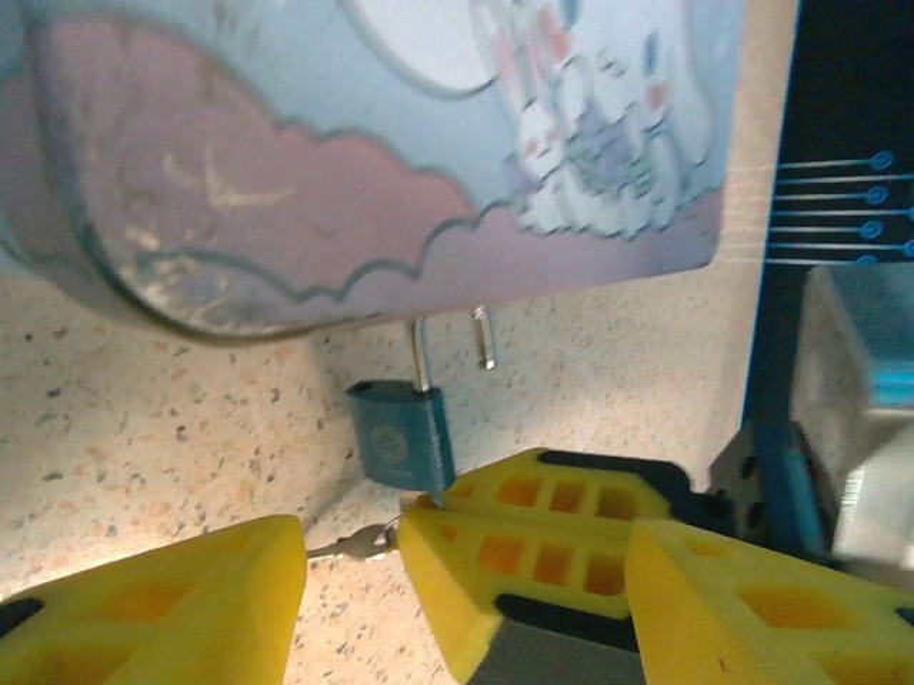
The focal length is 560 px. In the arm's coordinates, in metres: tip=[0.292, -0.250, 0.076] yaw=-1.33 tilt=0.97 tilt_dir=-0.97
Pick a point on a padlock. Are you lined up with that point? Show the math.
Padlock: pixel (397, 414)
Where the gripper would land if it went straight down: (239, 455)
Offset right in the picture ≈ 0.020 m
Offset up in the picture ≈ 0.011 m
Picture right, in the arm's axes = (cos(yaw), sin(yaw)) = (cos(-1.33), sin(-1.33)) = (0.238, -0.971)
Picture up, in the arm's axes = (-sin(yaw), cos(yaw)) = (0.971, 0.238)
Move = offset right × picture right + offset up × picture up = 0.020 × (0.238, -0.971) + 0.011 × (0.971, 0.238) = (0.015, -0.017) m
New position = tip + move = (0.292, -0.250) + (0.015, -0.017) = (0.307, -0.267) m
Length of the move = √(0.015² + (-0.017)²) = 0.023 m
Lined up (within 0.02 m)? 0.023 ≥ 0.02, so no
